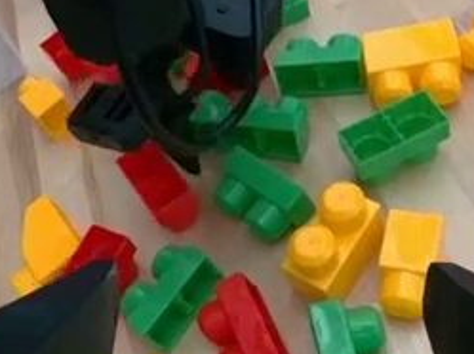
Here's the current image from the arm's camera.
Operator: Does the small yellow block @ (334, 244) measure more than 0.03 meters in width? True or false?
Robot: True
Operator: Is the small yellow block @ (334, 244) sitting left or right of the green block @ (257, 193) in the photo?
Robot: right
